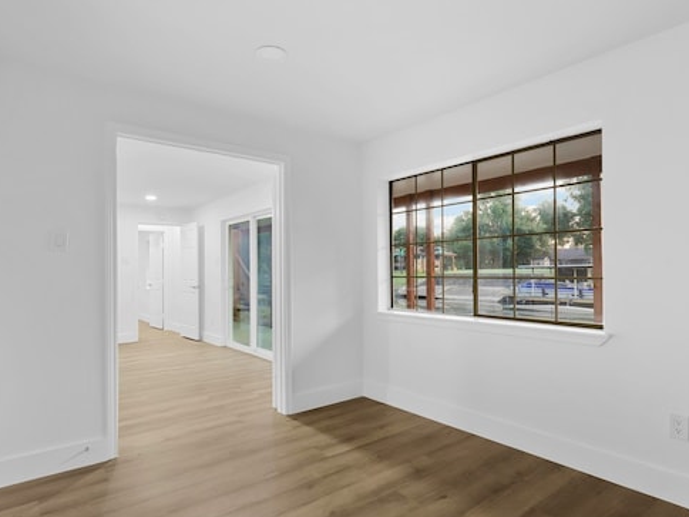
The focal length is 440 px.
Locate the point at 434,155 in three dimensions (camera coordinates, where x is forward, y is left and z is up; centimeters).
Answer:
(366, -73, 84)

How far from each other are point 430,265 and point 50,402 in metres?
3.00

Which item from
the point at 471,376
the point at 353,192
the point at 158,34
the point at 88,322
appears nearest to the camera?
the point at 158,34

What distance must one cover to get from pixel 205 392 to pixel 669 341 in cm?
380

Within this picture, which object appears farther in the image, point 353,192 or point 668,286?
point 353,192

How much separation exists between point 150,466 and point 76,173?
6.25 ft

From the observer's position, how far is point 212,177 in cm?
560

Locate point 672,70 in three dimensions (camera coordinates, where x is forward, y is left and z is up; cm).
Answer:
(241, -173, 99)

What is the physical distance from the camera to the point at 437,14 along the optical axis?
2.22m

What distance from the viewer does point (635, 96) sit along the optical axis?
8.34 feet

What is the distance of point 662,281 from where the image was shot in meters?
2.45

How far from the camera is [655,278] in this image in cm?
247

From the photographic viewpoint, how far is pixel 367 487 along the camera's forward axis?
2482 mm

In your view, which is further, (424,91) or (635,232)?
(424,91)

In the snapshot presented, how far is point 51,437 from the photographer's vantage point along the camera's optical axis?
8.61 feet

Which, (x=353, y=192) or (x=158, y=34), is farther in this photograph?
(x=353, y=192)

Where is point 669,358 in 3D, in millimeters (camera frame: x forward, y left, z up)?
(2415, -1734, -534)

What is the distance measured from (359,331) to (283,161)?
5.72 ft

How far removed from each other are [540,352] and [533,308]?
1.27 ft

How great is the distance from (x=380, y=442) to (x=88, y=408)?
195 centimetres

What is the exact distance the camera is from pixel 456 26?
2328mm

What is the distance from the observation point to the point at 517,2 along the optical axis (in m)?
2.13

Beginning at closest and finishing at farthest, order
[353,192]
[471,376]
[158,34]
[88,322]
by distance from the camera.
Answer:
[158,34]
[88,322]
[471,376]
[353,192]
